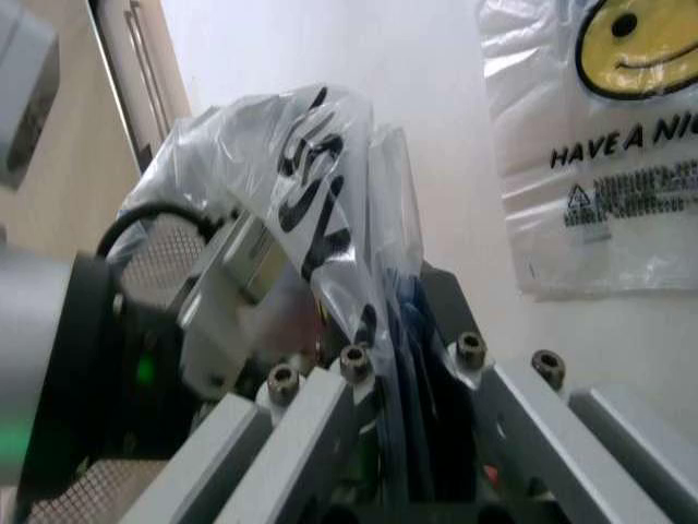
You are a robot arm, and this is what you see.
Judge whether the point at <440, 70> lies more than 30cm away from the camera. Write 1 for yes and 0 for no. 1
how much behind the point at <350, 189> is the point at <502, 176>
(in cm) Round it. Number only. 30
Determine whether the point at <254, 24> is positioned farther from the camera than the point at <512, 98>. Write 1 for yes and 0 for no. 1
